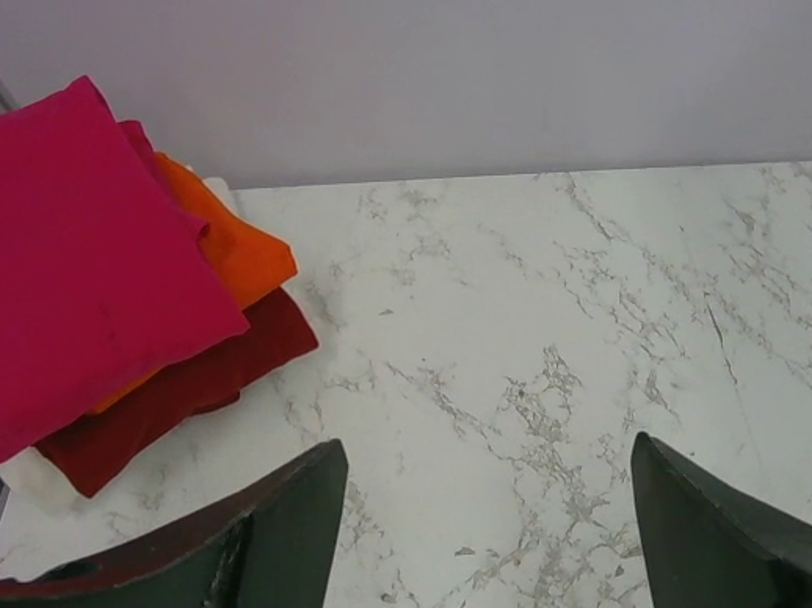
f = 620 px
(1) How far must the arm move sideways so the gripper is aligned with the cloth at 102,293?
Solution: left 23.1 cm
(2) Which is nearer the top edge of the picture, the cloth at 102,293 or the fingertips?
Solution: the cloth at 102,293
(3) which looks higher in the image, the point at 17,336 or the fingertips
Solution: the point at 17,336
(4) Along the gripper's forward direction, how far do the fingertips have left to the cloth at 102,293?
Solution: 19.0 cm
